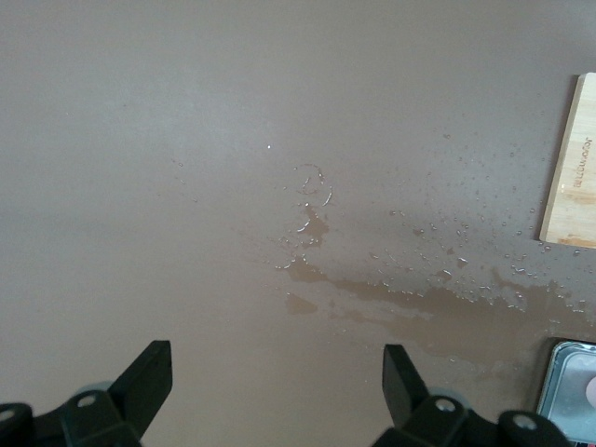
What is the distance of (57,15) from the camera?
0.508m

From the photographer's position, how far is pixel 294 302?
0.566 metres

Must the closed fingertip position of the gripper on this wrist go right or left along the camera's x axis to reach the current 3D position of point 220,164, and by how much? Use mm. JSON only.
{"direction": "left", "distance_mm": 109}

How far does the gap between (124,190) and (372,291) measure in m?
0.409

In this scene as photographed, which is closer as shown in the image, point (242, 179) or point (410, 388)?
point (410, 388)

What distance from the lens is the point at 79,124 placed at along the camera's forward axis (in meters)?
0.531

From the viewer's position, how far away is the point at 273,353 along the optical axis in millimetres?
579

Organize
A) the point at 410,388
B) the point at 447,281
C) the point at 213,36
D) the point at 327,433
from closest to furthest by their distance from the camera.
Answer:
the point at 410,388 < the point at 213,36 < the point at 447,281 < the point at 327,433

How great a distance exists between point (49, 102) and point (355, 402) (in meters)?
0.661

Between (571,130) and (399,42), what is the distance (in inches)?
10.79

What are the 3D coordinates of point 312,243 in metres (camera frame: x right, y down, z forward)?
(0.018, 0.024, 0.551)

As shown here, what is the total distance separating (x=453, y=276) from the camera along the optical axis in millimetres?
554

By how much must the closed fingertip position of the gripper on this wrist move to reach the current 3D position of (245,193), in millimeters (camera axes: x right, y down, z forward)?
(-73, -114, 377)

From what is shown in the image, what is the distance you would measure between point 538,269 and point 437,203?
0.625 feet

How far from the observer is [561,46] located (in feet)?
1.643

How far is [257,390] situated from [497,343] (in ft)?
1.291

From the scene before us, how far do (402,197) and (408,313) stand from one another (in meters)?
0.181

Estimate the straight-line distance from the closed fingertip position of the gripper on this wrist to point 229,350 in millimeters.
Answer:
450

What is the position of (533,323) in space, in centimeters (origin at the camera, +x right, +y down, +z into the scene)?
(36.5, 15.1, 56.2)

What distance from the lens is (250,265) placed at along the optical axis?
559mm

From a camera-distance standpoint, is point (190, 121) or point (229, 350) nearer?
point (190, 121)

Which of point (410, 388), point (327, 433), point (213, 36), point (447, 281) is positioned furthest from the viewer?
point (327, 433)

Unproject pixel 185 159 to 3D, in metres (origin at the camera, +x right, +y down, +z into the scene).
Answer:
(-0.171, -0.101, 0.536)

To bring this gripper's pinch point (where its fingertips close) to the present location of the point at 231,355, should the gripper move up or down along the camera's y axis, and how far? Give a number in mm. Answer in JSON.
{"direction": "down", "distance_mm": 144}

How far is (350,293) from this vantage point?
1.843ft

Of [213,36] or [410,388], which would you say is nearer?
[410,388]

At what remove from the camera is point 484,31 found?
0.500m
